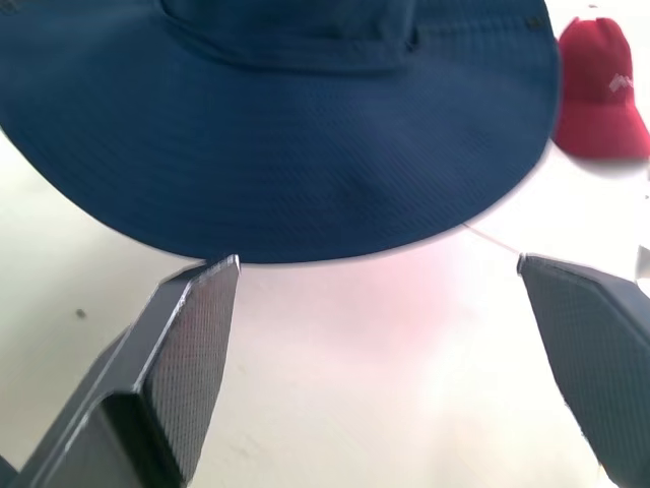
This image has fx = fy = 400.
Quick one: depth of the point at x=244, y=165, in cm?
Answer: approx. 12.3 cm
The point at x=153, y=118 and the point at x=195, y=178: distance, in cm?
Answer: approx. 2.7 cm
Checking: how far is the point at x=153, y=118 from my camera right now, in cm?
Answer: approx. 12.8 cm
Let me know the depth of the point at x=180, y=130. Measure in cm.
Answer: approx. 12.7 cm
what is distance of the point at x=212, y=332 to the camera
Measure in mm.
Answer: approx. 82 mm
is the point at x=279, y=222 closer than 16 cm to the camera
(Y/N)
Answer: Y
